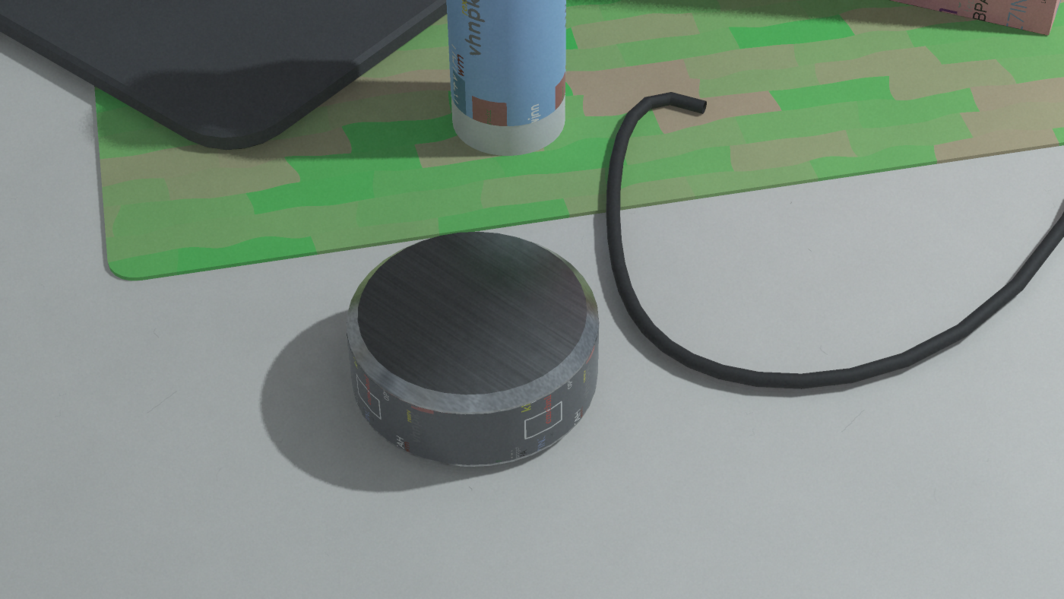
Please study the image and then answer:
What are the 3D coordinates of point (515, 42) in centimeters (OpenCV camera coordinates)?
(-0.6, -9.5, 71.4)

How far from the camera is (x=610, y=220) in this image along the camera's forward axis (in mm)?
718

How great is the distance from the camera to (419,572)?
612mm

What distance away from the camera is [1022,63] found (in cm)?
79.1

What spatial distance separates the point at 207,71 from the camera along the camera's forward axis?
2.545 feet

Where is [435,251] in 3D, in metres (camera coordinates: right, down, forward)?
(-0.033, -0.016, 0.666)

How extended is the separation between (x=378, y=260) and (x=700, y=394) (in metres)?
0.134

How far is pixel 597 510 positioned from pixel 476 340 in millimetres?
68

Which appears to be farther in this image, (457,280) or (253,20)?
(253,20)

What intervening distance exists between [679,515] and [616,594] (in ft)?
0.126

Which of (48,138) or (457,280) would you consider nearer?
(457,280)

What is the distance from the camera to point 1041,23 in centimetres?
80.1

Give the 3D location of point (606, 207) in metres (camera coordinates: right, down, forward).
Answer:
(0.028, -0.035, 0.731)

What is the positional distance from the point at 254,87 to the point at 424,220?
0.098 m

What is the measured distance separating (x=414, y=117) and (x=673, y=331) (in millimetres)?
153

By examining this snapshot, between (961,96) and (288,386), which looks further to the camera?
(961,96)

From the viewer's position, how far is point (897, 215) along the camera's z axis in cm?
72.9

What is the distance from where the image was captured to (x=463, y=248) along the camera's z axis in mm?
667

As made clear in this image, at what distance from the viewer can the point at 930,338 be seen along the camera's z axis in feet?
2.211

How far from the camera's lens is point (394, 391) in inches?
24.58

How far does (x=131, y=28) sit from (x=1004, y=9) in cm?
36.3
